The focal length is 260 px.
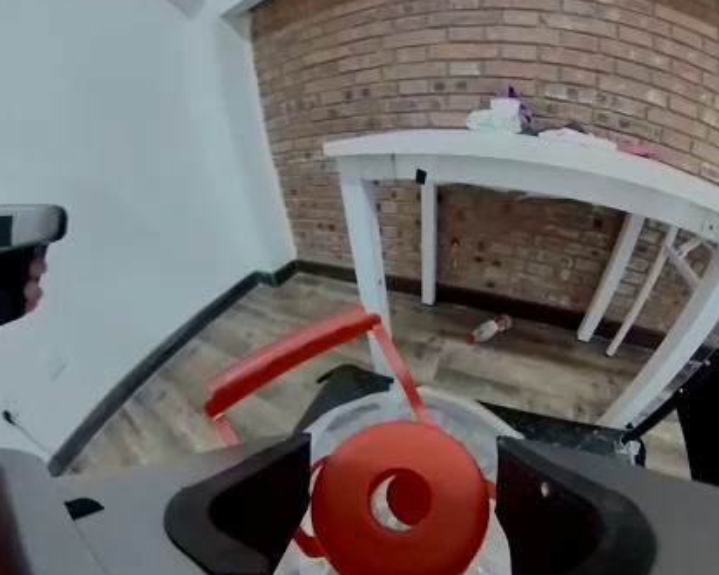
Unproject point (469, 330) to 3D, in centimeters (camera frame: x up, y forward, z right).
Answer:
(-17.6, 102.9, 45.9)

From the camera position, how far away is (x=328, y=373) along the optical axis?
2.518 ft

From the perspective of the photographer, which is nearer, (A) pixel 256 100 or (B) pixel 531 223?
(B) pixel 531 223

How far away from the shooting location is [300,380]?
95.0cm

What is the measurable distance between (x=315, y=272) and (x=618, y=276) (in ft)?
4.812

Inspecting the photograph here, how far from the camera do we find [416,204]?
3.401ft

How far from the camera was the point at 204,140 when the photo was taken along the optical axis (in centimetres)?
103.2

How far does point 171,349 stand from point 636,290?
6.749ft

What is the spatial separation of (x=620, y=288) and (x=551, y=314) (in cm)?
30.9

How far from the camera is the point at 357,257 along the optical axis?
0.606 meters

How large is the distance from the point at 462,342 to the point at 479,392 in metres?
0.241

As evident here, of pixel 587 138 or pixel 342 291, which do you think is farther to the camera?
pixel 342 291

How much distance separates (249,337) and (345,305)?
483 mm

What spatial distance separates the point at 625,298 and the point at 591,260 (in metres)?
0.239

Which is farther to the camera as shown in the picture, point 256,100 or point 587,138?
point 256,100

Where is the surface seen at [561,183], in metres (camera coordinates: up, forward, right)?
(0.160, 0.307, 0.287)

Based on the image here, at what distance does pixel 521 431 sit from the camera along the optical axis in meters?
0.497

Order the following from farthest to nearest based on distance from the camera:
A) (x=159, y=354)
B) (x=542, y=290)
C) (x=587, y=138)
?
(x=159, y=354)
(x=542, y=290)
(x=587, y=138)

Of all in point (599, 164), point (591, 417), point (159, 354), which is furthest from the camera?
point (159, 354)

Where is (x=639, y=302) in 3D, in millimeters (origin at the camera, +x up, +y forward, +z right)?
(-26, 609, 959)

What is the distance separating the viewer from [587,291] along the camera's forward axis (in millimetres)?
813

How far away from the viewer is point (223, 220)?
1.240 meters

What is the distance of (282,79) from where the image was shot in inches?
40.12
